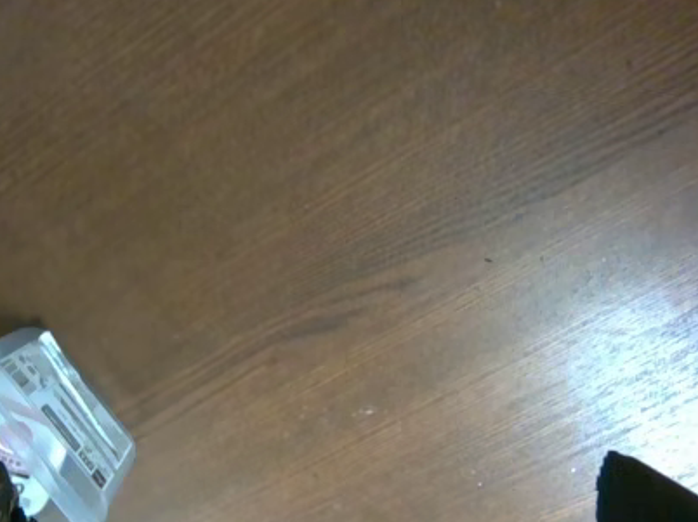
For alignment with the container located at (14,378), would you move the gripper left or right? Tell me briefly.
Looks like left.
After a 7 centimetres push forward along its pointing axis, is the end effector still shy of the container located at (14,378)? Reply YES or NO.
YES
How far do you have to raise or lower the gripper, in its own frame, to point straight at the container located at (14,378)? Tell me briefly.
It's 9.8 centimetres down in the gripper's frame.
